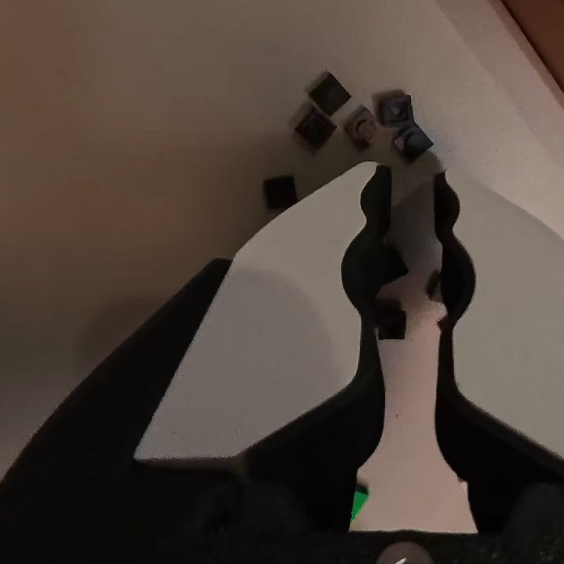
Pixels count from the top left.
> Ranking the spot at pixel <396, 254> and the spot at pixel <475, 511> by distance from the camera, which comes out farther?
the spot at pixel <475, 511>
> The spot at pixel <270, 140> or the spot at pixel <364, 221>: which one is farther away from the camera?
the spot at pixel <270, 140>
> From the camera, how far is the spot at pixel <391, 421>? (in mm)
around 173 mm
